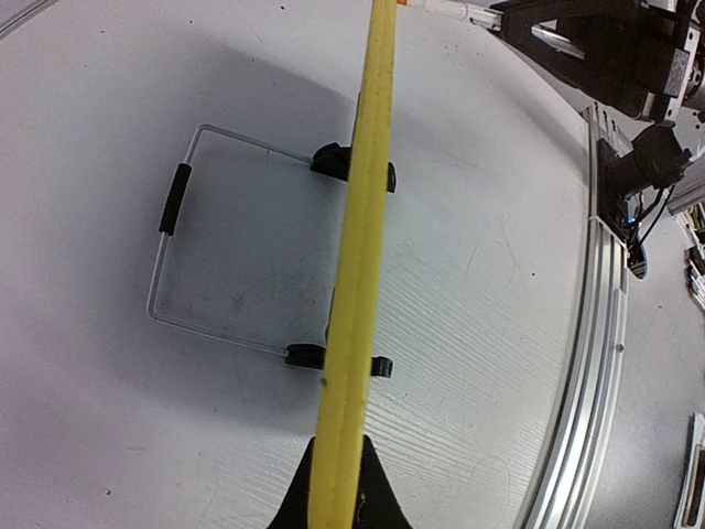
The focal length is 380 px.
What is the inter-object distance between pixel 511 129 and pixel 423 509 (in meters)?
0.45

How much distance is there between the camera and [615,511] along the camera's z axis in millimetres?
300

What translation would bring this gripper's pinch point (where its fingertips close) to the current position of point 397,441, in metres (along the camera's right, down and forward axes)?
(0.040, 0.085, 0.161)

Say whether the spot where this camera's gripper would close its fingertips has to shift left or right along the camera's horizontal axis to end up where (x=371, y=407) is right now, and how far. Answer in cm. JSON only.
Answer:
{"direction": "right", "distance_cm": 2.0}

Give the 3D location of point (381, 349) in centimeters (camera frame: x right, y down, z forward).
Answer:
(2.9, 6.9, 27.4)

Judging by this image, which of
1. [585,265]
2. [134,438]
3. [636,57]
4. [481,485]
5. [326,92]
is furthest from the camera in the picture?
[585,265]

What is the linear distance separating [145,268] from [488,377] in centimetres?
28.8

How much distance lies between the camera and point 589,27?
5.84 inches

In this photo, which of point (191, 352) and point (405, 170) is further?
point (405, 170)

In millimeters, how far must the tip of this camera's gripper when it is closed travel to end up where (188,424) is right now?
160

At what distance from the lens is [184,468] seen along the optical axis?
19.7 centimetres

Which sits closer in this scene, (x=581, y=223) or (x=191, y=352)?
(x=191, y=352)

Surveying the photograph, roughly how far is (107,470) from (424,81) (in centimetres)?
48.4

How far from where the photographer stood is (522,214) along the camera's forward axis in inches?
15.46

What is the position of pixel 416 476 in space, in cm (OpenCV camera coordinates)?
(5.6, 16.7, 24.9)

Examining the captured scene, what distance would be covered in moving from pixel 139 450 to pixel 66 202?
0.18 metres

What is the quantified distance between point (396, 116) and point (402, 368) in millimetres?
249

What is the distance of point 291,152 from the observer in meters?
0.30

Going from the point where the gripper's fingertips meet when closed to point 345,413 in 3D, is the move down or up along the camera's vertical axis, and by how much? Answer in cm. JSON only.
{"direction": "up", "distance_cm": 2.7}

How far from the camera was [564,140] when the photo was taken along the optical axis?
1.662 feet

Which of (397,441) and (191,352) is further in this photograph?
(397,441)

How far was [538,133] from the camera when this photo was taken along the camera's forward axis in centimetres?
47.5

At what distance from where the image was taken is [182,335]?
0.23 metres

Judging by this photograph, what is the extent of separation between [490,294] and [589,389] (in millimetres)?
173

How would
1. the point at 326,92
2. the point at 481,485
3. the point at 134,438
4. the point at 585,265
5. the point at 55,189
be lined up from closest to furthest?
1. the point at 134,438
2. the point at 55,189
3. the point at 481,485
4. the point at 326,92
5. the point at 585,265

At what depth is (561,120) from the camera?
1.735 ft

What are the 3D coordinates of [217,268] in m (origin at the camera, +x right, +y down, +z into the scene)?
(-0.087, 0.007, 0.250)
